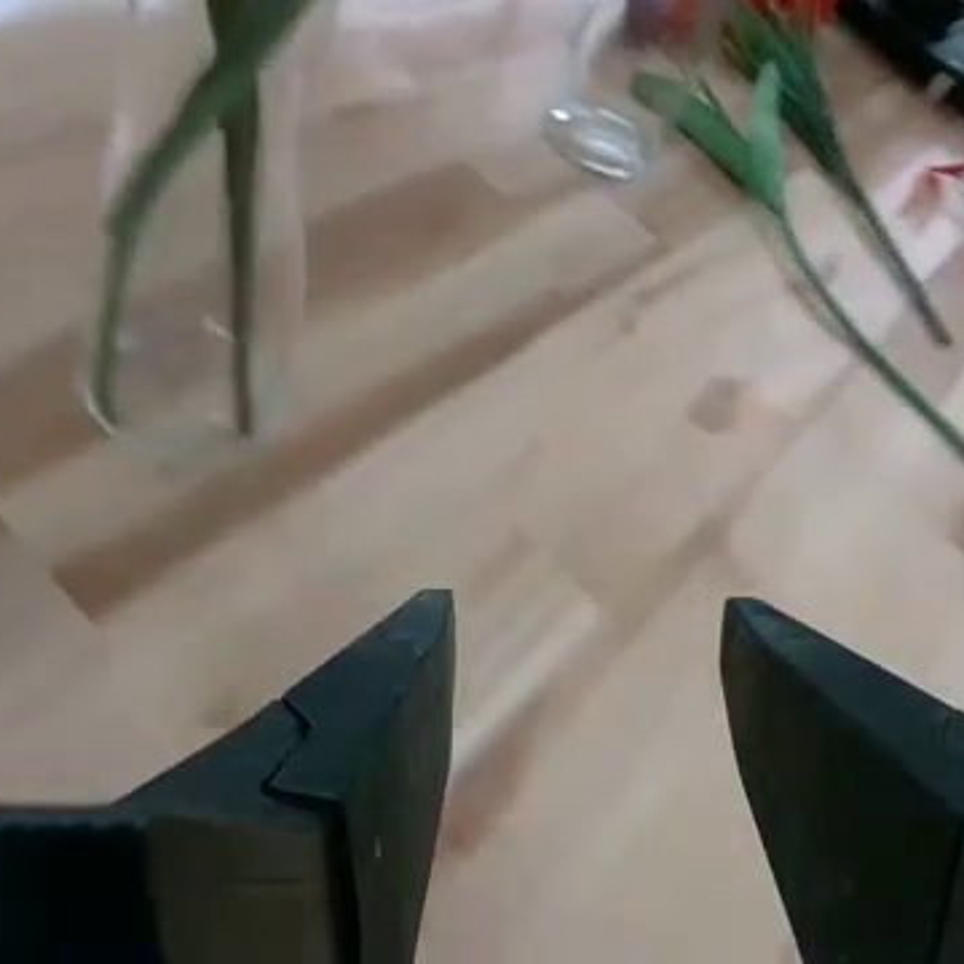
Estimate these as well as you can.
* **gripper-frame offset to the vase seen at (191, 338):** left by 114 mm, up by 7 mm and forward by 173 mm
